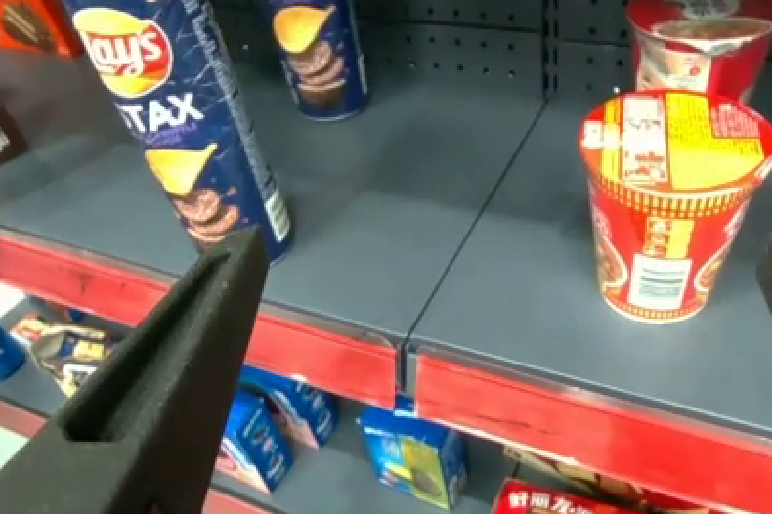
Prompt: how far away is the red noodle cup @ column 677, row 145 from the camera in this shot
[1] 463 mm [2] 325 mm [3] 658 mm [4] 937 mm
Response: [2]

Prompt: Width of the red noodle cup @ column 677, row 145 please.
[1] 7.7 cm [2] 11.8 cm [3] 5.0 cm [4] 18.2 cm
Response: [1]

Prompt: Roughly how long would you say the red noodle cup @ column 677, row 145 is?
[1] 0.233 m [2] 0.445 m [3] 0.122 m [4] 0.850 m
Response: [3]

